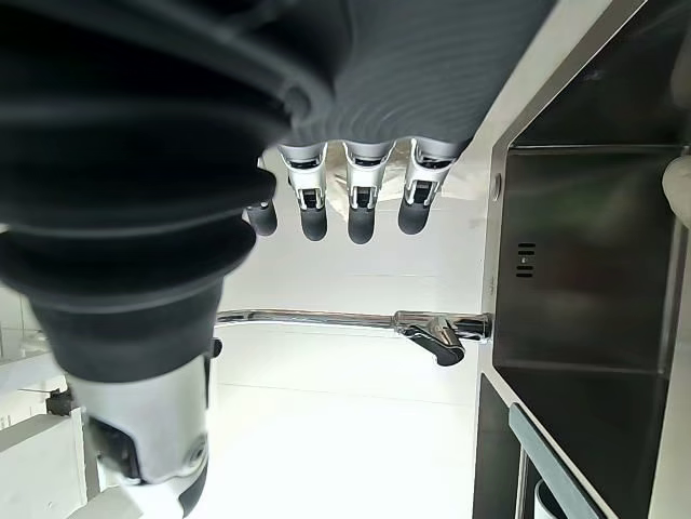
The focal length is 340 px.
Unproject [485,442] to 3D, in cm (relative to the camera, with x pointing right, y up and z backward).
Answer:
(22.8, -24.5, -50.3)

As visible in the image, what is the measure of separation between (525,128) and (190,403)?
16.10 inches

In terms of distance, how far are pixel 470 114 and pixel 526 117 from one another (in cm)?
33.7

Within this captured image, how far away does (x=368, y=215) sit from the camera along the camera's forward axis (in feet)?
0.603

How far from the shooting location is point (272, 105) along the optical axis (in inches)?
2.40

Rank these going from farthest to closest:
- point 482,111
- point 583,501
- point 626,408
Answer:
point 626,408, point 583,501, point 482,111

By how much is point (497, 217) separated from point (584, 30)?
0.238m

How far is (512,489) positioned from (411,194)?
0.528 m

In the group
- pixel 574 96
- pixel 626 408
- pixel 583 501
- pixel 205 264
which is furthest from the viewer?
pixel 626 408

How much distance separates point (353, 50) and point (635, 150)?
1.540 feet

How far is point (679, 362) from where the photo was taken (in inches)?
5.43

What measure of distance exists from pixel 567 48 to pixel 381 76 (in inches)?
11.02

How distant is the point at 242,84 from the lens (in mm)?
54

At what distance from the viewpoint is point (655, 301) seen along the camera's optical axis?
1.290ft

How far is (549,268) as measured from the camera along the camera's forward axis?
1.370 feet

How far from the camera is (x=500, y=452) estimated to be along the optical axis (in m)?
0.496

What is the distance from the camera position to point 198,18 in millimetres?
45

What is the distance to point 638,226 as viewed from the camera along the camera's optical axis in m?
0.389

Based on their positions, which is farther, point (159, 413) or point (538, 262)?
point (538, 262)

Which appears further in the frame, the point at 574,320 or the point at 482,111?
the point at 574,320

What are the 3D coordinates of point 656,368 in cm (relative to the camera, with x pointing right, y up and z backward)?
(38.6, -10.8, -39.9)

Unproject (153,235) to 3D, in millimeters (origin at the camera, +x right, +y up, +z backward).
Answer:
(-26, 6, -50)

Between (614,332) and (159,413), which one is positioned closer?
(159,413)
